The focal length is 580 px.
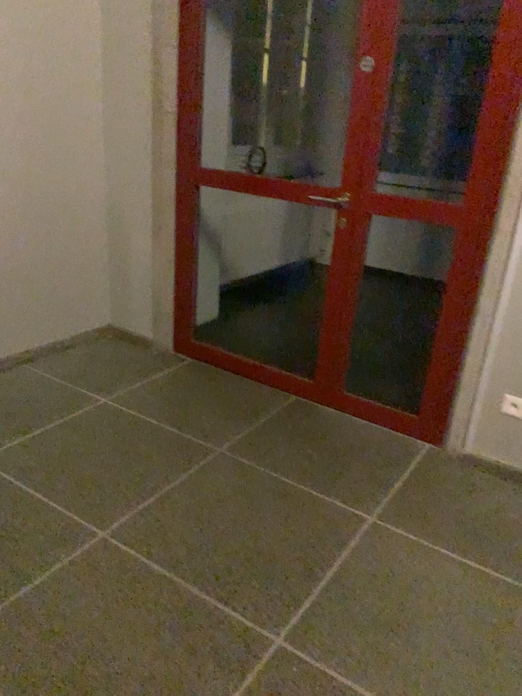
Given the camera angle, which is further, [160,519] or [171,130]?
[171,130]

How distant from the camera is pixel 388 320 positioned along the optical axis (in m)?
4.32

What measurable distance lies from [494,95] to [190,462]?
1882 mm

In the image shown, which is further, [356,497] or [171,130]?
[171,130]

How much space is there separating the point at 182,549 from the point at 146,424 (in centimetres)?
86

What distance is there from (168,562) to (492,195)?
180 cm

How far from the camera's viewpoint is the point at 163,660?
62.0 inches

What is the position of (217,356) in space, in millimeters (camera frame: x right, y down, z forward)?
(-244, 91, 3336)

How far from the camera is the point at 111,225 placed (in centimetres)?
347

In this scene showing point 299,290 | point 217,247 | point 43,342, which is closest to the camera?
point 43,342

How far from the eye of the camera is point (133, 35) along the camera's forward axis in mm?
3002

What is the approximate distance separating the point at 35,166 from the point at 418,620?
107 inches

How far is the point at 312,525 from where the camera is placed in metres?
2.13

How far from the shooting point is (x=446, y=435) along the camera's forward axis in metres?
2.66

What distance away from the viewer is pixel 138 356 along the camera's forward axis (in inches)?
135

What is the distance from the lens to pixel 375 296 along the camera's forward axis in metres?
4.82

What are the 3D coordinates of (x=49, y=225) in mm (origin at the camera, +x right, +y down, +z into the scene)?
(-1155, -628, 3176)

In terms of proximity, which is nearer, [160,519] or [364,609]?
[364,609]

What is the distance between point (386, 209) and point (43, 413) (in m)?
1.83

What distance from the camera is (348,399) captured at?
2906 millimetres

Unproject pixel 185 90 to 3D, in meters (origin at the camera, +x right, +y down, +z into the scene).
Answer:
(-0.37, -1.24, 2.88)

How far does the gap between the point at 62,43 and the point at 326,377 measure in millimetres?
2167

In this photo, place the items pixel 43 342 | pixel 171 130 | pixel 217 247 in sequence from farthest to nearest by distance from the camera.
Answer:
pixel 217 247
pixel 43 342
pixel 171 130
